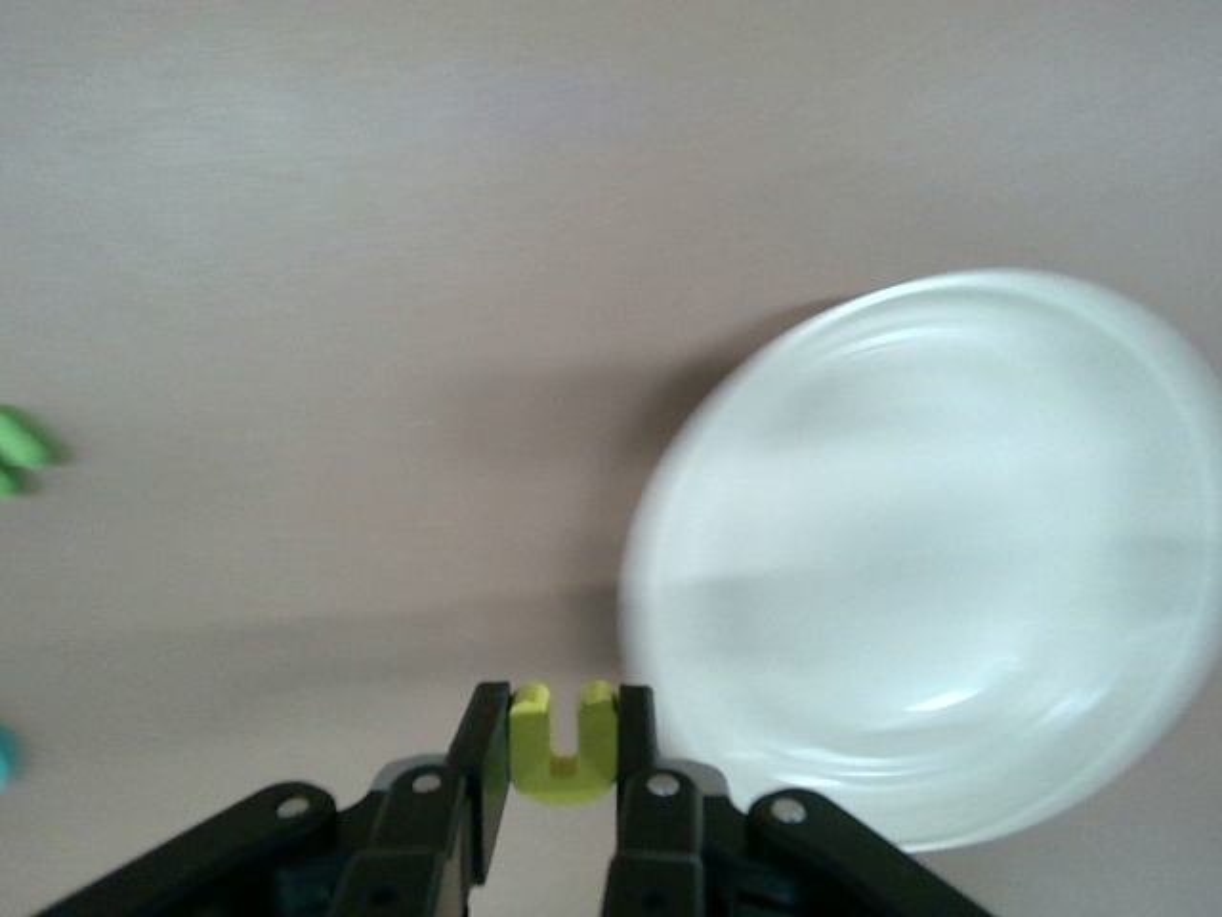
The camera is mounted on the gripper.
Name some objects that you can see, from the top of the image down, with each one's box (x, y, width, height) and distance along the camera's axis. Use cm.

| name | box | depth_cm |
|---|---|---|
| white bowl | [622, 271, 600, 579] | 25.5 |
| green plastic object | [0, 405, 57, 92] | 21.5 |

